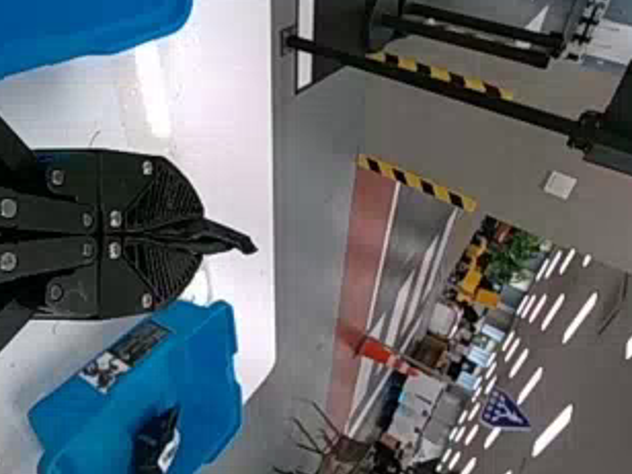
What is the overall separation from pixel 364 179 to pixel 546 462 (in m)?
4.634

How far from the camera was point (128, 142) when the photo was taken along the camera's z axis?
40.8 centimetres

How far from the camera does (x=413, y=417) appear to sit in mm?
8916

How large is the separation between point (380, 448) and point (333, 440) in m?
4.212

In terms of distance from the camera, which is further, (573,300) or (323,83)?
(573,300)

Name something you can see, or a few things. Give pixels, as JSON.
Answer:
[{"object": "packet", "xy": [237, 239]}]

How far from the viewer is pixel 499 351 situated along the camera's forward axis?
31.966ft

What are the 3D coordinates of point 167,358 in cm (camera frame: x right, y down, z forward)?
(-19.7, 16.2, 60.4)

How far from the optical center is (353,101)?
2486 millimetres

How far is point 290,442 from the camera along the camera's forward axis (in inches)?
171.45

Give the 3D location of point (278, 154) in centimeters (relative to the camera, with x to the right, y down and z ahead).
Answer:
(-17.4, -38.3, 208.2)

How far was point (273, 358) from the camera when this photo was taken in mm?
928

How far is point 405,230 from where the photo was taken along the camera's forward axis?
4.755 meters

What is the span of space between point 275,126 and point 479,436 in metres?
8.784

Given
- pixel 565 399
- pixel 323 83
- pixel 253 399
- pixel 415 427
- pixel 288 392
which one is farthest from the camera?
pixel 415 427

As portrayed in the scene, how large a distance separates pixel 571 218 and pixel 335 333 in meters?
2.477

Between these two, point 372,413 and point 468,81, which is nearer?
point 468,81

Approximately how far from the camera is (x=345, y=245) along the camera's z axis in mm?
3402
